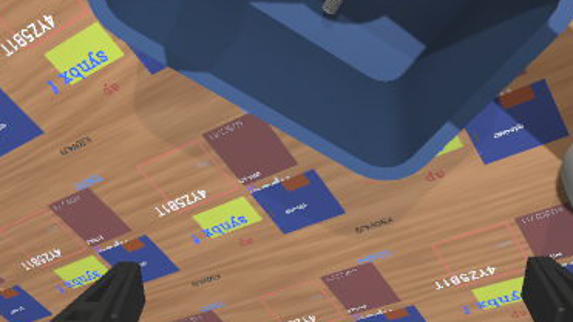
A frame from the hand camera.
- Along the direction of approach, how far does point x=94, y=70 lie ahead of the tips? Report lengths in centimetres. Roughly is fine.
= 22
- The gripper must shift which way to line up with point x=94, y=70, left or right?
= left
